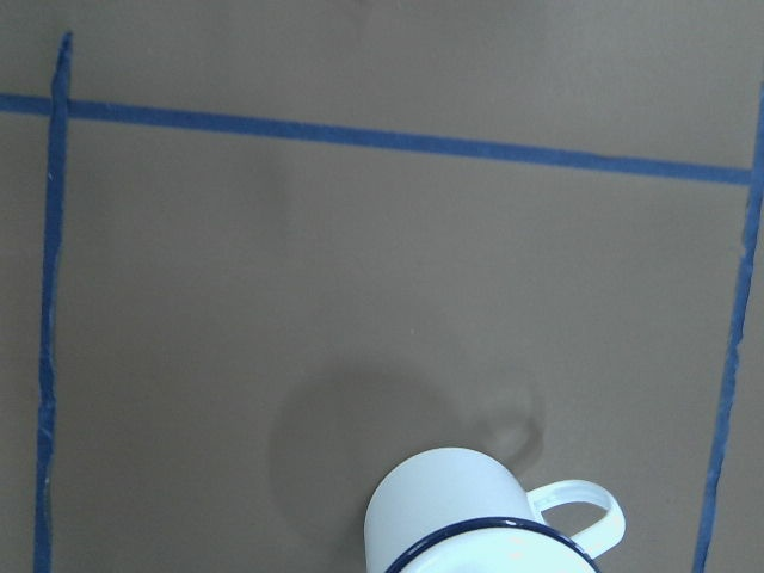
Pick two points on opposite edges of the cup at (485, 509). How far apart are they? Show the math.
Physical size ≈ 13.4 cm
Opposite edges: (366, 510), (619, 509)
Apparent size = √((619 − 366)² + (510 − 509)²) = 253 px
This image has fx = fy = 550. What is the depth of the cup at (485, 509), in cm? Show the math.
Depth = focal length × physical size ÷ apparent size = 550 × 13.4 ÷ 253 = 29.1 cm
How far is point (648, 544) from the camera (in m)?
0.346
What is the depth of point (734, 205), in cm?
32.9
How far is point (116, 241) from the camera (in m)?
0.304
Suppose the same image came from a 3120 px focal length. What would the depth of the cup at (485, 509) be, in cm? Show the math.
Depth = focal length × physical size ÷ apparent size = 3120 × 13.4 ÷ 253 = 165.2 cm
